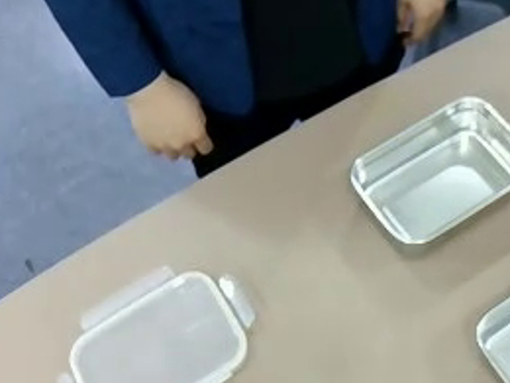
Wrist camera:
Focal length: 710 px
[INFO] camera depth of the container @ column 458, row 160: 82.3 centimetres
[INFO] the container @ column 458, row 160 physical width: 12.2 centimetres
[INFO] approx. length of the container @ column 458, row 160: 18.1 centimetres
